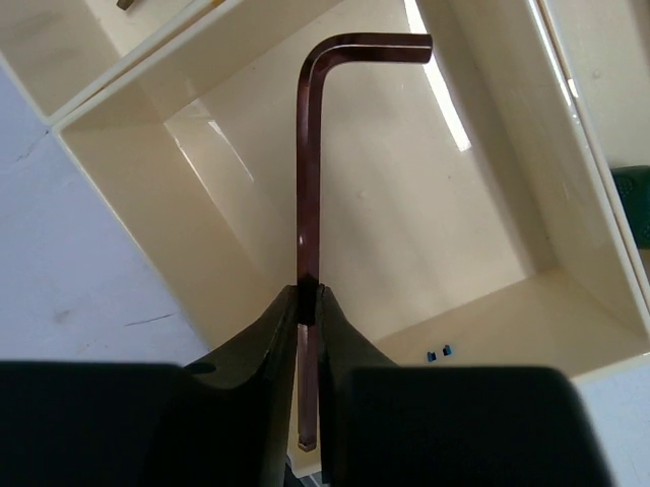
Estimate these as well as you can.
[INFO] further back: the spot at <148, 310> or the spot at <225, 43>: The spot at <148, 310>.
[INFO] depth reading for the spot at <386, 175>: 0.192 m.
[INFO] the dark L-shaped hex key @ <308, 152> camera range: 0.125 m.
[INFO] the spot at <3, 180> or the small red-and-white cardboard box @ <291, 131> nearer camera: Not visible.
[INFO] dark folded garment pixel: Not found.
